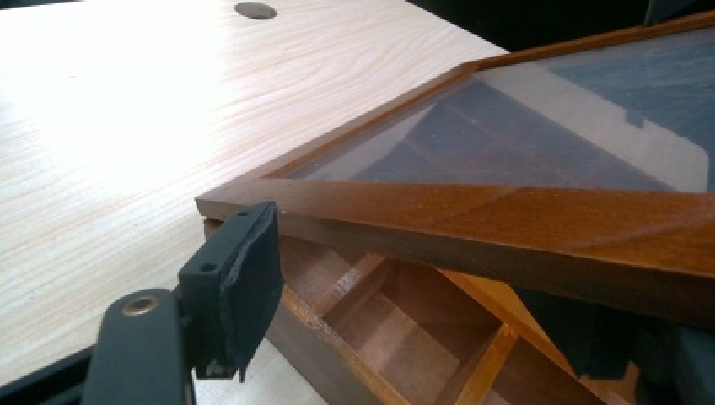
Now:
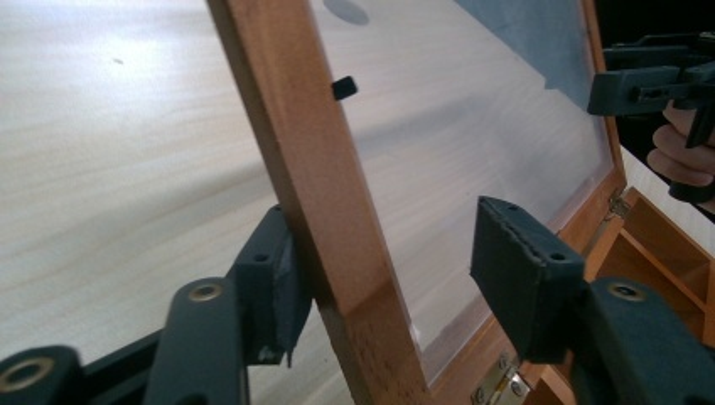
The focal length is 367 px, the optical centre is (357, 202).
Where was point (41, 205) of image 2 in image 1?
[30, 159]
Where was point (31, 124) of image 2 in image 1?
[19, 119]
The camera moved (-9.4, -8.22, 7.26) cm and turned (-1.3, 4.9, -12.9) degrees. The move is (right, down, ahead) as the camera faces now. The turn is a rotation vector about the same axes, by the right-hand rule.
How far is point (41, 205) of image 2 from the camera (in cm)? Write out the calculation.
In image 1: (30, 159)
Lens distortion: small
Without the rotation = (30, 159) rotated by (1.3, -4.9, 12.9) degrees = (-12, 64)
Parallax in y = 64 - 205 = -141 px
Pixels from centre = 64 - 202 = -138 px
Depth = (focal length * move down - pixels from centre * move ahead) / parallax = (367 * (-8.22) - (-138) * 7.26) / (-141) = (-3016.74 - (-1001.88)) / (-141) = -2014.86 / (-141) = 14.3 cm
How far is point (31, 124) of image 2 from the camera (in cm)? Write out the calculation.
In image 1: (19, 119)
Lens distortion: small
Without the rotation = (19, 119) rotated by (1.3, -4.9, 12.9) degrees = (-15, 18)
Parallax in y = 18 - 124 = -106 px
Pixels from centre = 18 - 202 = -184 px
Depth = (focal length * move down - pixels from centre * move ahead) / parallax = (367 * (-8.22) - (-184) * 7.26) / (-106) = (-3016.74 - (-1335.84)) / (-106) = -1680.9 / (-106) = 15.9 cm
